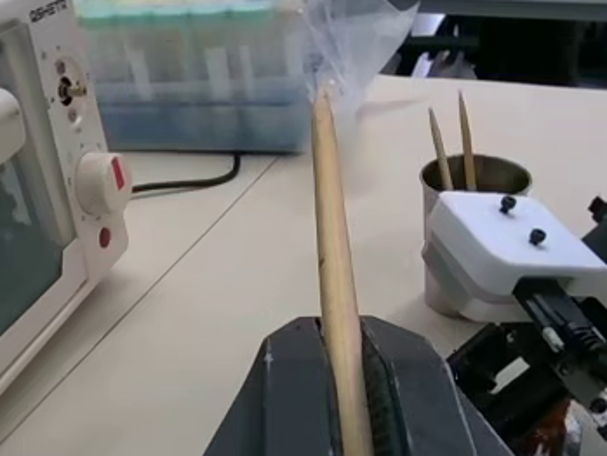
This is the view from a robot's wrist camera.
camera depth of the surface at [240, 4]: 595 millimeters.
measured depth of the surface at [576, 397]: 246 millimeters.
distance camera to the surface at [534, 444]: 292 millimeters.
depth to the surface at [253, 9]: 584 millimeters.
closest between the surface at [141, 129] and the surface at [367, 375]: The surface at [367, 375].
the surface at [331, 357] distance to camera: 85 millimeters.
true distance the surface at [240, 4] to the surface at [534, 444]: 440 millimeters.
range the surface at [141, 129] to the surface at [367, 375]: 607 millimeters.
